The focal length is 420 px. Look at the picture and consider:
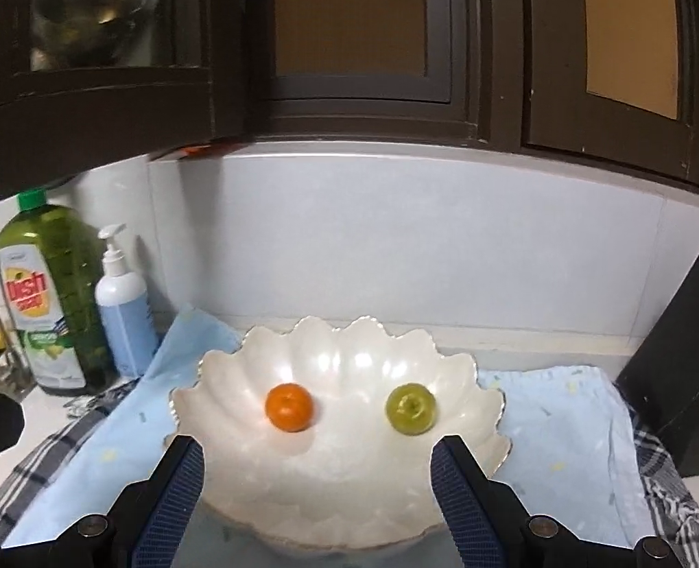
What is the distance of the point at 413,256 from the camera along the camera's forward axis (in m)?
0.443

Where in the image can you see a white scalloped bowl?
[468, 437]

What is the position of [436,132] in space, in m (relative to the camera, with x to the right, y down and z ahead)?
(0.112, -0.194, 0.507)

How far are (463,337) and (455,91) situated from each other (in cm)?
31.3

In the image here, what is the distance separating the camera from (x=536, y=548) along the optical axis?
0.065 meters

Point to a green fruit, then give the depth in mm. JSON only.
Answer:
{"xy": [409, 409], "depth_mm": 364}

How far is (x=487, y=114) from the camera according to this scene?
0.453 meters

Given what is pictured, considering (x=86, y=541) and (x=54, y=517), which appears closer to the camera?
(x=86, y=541)

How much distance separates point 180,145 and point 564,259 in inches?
16.09

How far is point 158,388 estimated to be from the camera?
43.1 centimetres

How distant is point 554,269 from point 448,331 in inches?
5.61

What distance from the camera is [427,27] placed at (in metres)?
0.471

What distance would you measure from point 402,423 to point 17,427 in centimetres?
31.9

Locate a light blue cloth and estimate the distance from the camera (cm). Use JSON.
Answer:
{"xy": [558, 457], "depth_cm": 35.0}

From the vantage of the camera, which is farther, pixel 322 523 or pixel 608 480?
pixel 608 480

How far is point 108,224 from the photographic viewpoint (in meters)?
0.442

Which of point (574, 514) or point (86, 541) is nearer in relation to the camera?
point (86, 541)

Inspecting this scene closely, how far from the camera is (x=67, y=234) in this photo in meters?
0.365

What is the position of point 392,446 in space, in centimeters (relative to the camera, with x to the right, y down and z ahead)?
(4.1, 14.9, 36.7)

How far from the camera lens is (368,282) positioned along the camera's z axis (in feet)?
1.505
